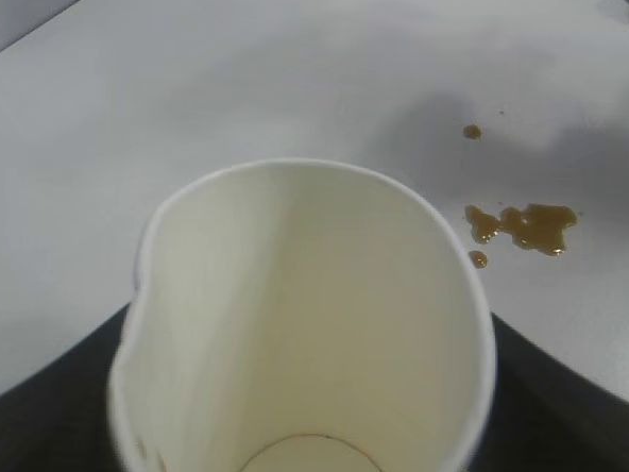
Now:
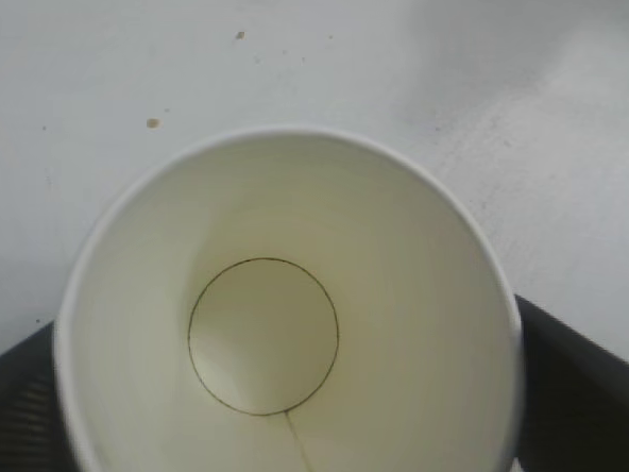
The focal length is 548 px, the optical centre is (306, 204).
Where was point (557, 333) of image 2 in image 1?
on the gripper
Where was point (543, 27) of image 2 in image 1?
[588, 323]
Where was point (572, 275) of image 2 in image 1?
out of view
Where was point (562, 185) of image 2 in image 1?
out of view
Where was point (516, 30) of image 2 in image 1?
[559, 327]
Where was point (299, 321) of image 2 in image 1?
out of view
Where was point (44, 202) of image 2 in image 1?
out of view
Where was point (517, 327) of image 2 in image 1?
on the gripper
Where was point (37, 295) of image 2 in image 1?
out of view
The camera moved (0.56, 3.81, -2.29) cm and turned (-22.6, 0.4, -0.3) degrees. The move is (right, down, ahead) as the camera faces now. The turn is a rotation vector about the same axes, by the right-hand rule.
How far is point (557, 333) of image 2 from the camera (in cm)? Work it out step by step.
Same point in image 1: it moves with the camera, so can't triangulate
Depth by eye ≈ 10.0 cm
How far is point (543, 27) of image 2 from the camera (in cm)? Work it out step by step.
Same point in image 1: (588, 323)
Lens distortion: small
Corrected for the turn = (588, 323) rotated by (22.6, -0.4, 0.3) degrees = (581, 105)
Shift in y = 105 − 27 = 78 px
Pixels from centre = 105 − 204 = -99 px
Depth = (focal length × move down − pixels from centre × move ahead) / shift = (548 × 3.81 − (-99) × (-2.29)) / 78 = (2087.88 − 226.71) / 78 = 1861.17 / 78 = 23.9 cm
